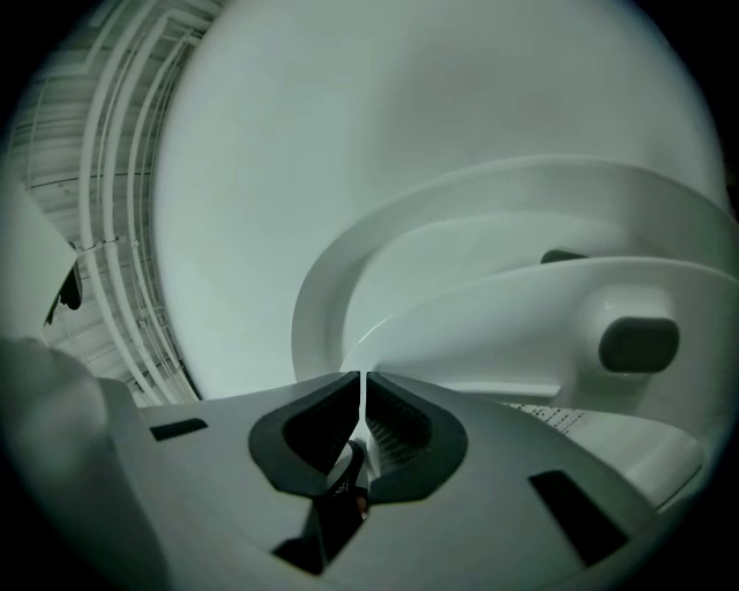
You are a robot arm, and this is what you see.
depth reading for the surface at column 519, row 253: 8.8 cm
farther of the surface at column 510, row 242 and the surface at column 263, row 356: The surface at column 263, row 356
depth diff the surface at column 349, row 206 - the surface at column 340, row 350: -5.2 cm
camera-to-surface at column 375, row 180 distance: 12.6 cm
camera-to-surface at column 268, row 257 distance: 22.0 cm
